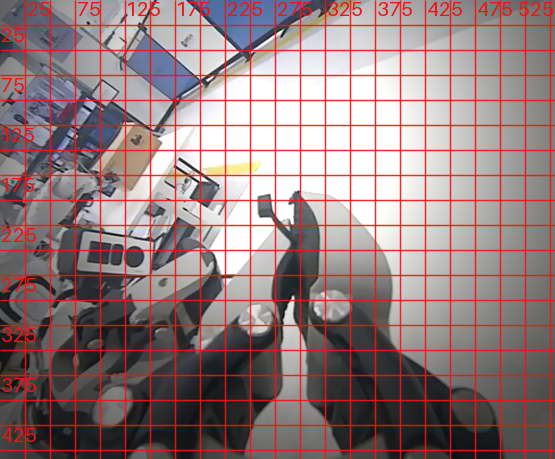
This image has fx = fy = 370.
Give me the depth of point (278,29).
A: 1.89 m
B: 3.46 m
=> B: 3.46 m
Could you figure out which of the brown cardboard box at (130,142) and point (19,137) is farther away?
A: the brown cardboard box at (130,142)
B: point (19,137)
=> B: point (19,137)
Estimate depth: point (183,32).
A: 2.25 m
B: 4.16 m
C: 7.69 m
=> B: 4.16 m
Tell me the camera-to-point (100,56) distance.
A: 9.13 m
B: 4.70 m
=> B: 4.70 m
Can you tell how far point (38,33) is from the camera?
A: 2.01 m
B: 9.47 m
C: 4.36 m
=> C: 4.36 m
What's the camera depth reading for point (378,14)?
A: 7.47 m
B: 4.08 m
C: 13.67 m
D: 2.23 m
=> D: 2.23 m
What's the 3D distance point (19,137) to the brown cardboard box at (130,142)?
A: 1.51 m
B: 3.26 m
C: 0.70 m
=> B: 3.26 m
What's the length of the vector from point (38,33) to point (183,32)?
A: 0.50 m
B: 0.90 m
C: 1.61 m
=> C: 1.61 m
